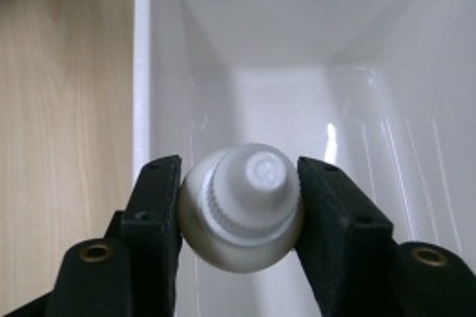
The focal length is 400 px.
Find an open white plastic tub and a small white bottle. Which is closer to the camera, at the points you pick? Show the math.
Open white plastic tub: at (360, 40), depth ≈ 27.6 cm
Small white bottle: at (243, 208), depth ≈ 8.2 cm
Comparison: 8.2 < 27.6
Closer: small white bottle
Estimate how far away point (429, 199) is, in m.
0.27
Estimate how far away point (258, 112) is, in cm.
30.1
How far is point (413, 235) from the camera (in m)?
0.27
